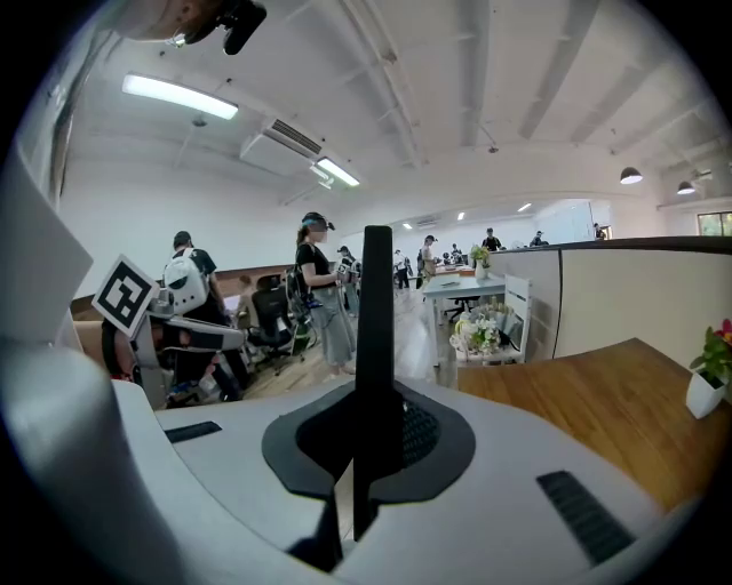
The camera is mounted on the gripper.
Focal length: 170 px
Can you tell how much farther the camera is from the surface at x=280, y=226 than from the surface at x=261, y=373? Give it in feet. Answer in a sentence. Along the optical axis, the surface at x=280, y=226 is offset behind the surface at x=261, y=373 by 4 feet.
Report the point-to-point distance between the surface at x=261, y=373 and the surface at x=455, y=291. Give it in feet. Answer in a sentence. The estimated distance from the surface at x=455, y=291 to the surface at x=261, y=373 is 8 feet.
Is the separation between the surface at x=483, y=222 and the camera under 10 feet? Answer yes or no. no
